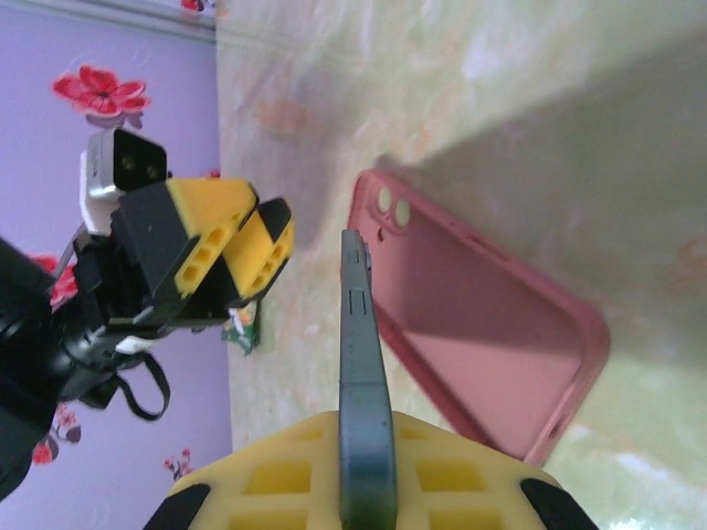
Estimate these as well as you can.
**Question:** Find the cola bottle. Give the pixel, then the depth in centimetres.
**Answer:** no cola bottle in this image

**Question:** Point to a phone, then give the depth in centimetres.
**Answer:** (359, 331), 8.5 centimetres

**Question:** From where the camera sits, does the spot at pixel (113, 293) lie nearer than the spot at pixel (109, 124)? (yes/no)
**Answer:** yes

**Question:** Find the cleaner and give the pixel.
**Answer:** not visible

